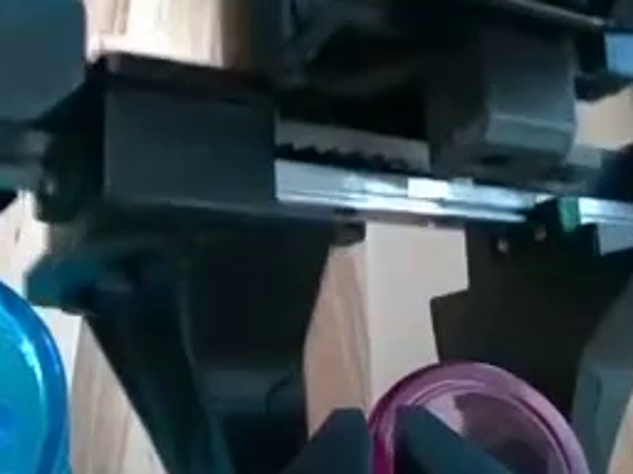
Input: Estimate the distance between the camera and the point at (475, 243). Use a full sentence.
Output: In this image, the depth of the point at (475, 243) is roughly 163 millimeters.
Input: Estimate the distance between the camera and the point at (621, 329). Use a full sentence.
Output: In this image, the depth of the point at (621, 329) is roughly 135 millimeters.
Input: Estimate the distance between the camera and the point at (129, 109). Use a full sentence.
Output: In this image, the depth of the point at (129, 109) is roughly 98 millimeters.
